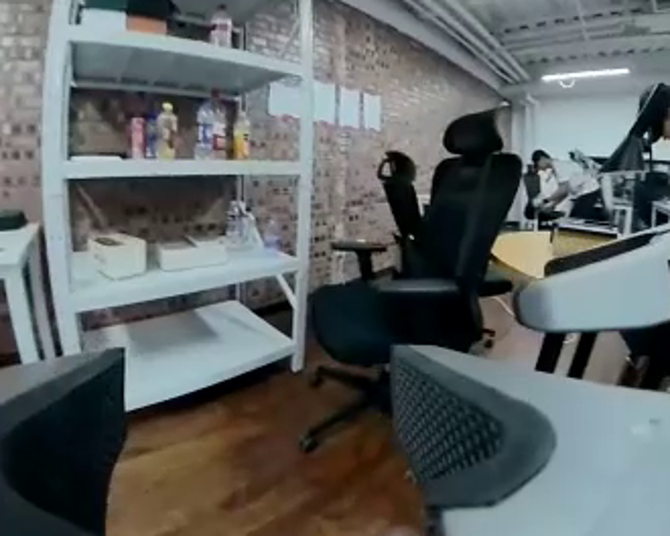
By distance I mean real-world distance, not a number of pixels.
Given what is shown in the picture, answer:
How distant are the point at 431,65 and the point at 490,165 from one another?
9.448ft

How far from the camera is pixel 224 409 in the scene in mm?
1231

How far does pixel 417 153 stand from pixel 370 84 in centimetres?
98.1

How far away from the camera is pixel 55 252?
656 millimetres

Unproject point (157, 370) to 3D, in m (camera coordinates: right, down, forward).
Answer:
(-0.699, 0.449, 1.117)

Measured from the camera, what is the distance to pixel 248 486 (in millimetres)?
914

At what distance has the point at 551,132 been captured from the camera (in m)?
5.047

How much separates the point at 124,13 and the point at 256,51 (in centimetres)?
109.3

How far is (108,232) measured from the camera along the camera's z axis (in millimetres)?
1226

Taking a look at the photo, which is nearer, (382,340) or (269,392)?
(382,340)

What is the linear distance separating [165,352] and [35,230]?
2.568 ft

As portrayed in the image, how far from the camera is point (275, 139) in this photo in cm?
178.7

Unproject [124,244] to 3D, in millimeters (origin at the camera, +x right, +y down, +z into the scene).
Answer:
(-709, -56, 887)

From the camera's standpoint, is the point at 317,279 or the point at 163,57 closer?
the point at 163,57

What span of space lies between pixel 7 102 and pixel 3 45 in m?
0.279

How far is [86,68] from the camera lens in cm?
77.9

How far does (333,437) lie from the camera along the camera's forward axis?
1.188 metres

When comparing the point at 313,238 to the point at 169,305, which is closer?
the point at 169,305

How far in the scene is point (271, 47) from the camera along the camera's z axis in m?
1.583

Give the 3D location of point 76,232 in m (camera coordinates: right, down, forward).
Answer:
(-1.200, -0.120, 1.112)

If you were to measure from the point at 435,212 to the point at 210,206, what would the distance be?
3.822ft

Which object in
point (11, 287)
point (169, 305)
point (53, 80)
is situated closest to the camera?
point (53, 80)

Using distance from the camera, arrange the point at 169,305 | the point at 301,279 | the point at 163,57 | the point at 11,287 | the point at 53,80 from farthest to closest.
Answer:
1. the point at 169,305
2. the point at 301,279
3. the point at 163,57
4. the point at 11,287
5. the point at 53,80
